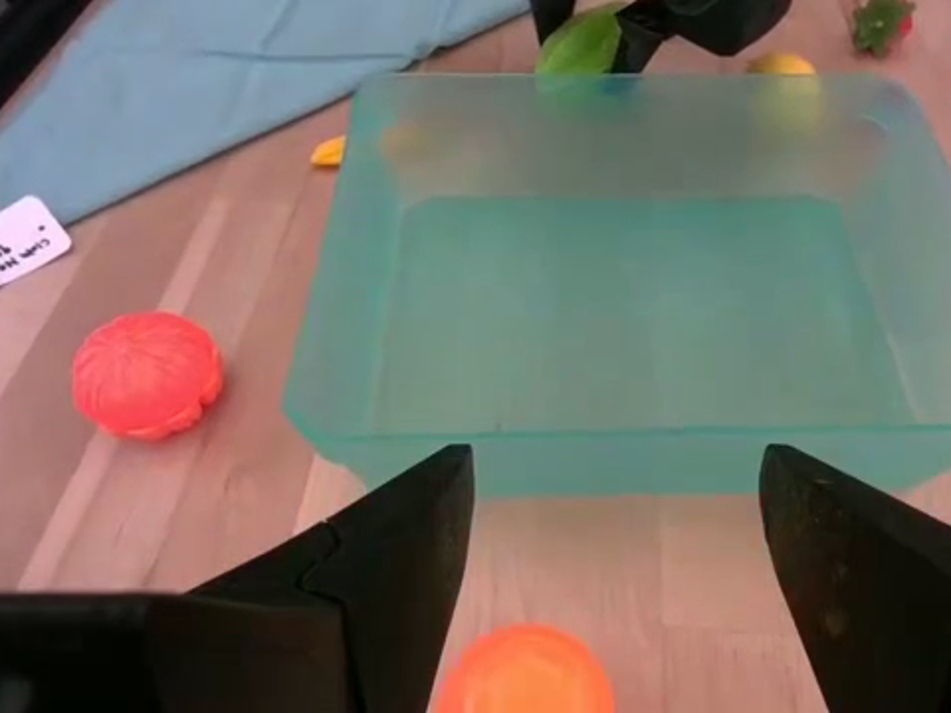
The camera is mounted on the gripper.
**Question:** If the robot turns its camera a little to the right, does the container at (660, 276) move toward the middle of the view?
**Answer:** yes

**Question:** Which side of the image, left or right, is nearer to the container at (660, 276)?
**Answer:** right

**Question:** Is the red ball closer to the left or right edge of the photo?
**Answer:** left

